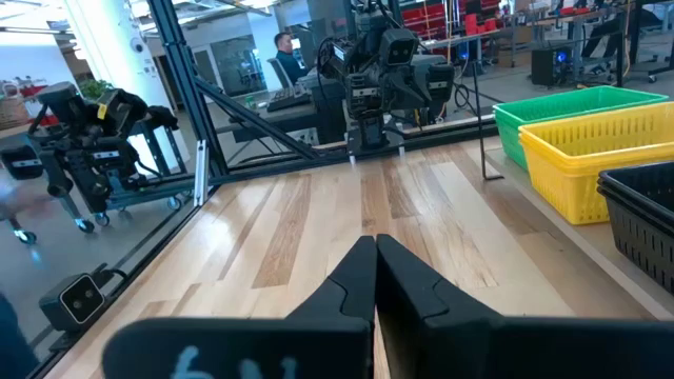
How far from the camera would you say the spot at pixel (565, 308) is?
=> 26.8 centimetres
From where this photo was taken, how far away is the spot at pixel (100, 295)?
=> 43.1 centimetres
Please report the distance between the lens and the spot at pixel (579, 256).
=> 31.6 centimetres
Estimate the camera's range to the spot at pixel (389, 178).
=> 56.7 centimetres
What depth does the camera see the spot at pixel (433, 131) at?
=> 74.0 centimetres
